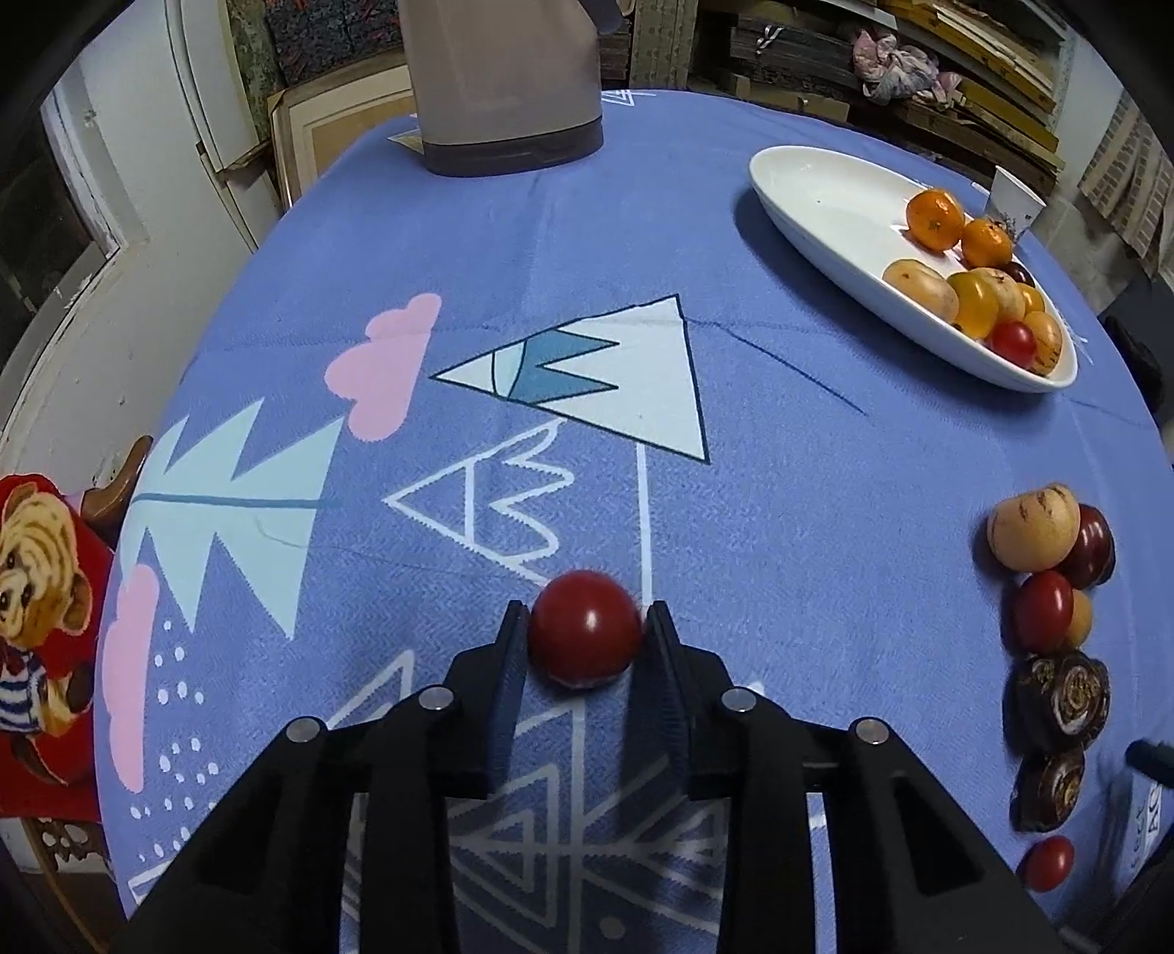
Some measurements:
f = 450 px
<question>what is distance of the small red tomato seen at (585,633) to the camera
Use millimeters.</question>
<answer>105 millimeters</answer>
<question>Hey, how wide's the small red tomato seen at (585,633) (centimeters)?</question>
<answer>2.9 centimeters</answer>
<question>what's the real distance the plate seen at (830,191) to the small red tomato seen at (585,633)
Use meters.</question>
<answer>0.357 meters</answer>
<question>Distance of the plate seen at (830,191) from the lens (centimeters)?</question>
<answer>25.0 centimeters</answer>
